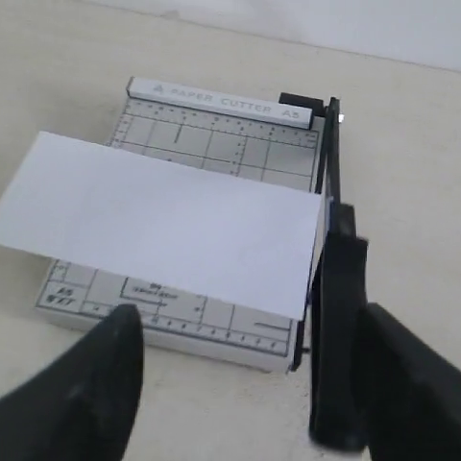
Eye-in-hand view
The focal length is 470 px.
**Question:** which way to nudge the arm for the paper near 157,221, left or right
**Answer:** Left

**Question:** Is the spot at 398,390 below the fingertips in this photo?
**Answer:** Yes

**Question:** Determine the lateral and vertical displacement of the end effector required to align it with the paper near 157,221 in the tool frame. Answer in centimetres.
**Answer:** Left by 6.8 centimetres, down by 6.2 centimetres

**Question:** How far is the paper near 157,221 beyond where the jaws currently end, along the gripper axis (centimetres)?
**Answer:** Approximately 23.3 centimetres

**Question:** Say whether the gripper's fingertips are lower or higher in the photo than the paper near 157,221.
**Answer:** Lower

